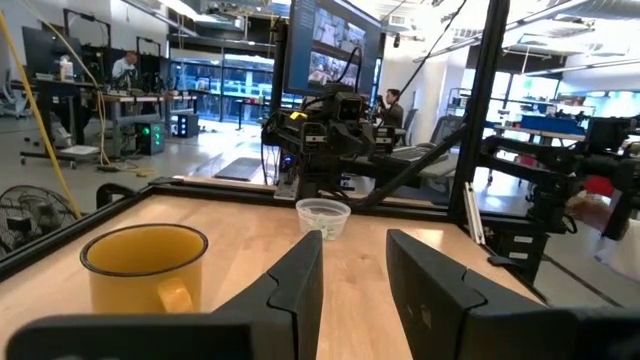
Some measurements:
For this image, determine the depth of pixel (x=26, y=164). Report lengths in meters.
Around 3.828 m
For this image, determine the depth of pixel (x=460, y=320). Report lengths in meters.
Around 0.061 m
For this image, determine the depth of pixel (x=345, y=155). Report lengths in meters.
Around 0.576 m
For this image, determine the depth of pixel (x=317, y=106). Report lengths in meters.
Around 0.680 m
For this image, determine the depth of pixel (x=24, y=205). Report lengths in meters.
Around 1.479 m
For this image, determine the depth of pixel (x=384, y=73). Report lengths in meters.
Around 5.391 m
